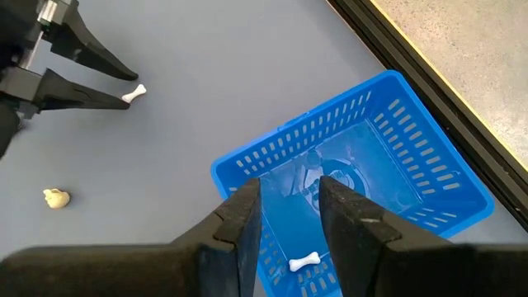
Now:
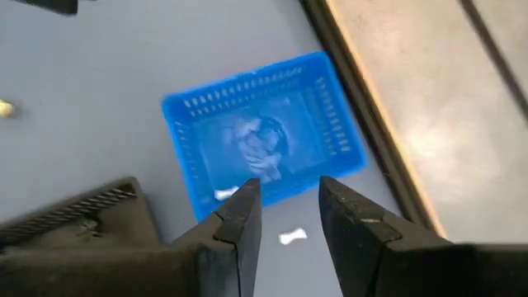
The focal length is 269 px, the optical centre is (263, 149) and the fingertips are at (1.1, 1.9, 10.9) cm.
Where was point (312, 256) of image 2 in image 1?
out of view
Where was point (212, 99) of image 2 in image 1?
[266, 152]
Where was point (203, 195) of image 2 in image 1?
[273, 269]
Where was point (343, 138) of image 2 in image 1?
[445, 172]
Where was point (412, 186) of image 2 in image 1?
out of view
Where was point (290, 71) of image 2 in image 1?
[356, 100]
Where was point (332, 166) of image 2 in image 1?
[435, 211]
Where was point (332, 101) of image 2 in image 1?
[419, 125]
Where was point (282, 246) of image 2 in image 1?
out of view
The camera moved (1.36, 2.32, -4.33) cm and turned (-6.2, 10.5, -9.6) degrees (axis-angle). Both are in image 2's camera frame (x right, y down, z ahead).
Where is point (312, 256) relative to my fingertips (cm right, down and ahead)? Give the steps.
Match in image 1: out of view, so can't triangulate
Depth by eye ≈ 27.1 cm
Right of the camera = (x - centre x) · depth / focal length = (312 - 263) · 27.1 / 269 = 4.9 cm
Down from the camera = (y - centre y) · depth / focal length = (256 - 149) · 27.1 / 269 = 10.8 cm
Offset = (right, down, depth) - fingertips = (4.9, 10.8, 27.1) - (1.1, 1.9, 10.9) = (3.8, 8.9, 16.2) cm
Between the fingers? no
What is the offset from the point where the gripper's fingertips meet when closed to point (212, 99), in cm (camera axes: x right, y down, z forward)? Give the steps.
Match in image 1: (266, 152)
Lens distortion: small
Corrected for the turn = (266, 152) rotated by (6.2, -10.5, 9.6) degrees = (218, 119)
Shift in y = 119 - 99 = 20 px
Pixels from centre = 119 - 149 = -30 px
Depth = (focal length · move down - pixels from centre · move ahead) / shift = (269 · 2.32 - (-30) · (-4.33)) / 20 = (624.08 - 129.9) / 20 = 494.18 / 20 = 24.7 cm
Right of the camera = (x - centre x) · depth / focal length = (212 - 263) · 24.7 / 269 = -4.7 cm
Down from the camera = (y - centre y) · depth / focal length = (99 - 149) · 24.7 / 269 = -4.6 cm
Offset = (right, down, depth) - fingertips = (-4.7, -4.6, 24.7) - (1.1, 1.9, 10.9) = (-5.8, -6.5, 13.8) cm
Between the fingers? no
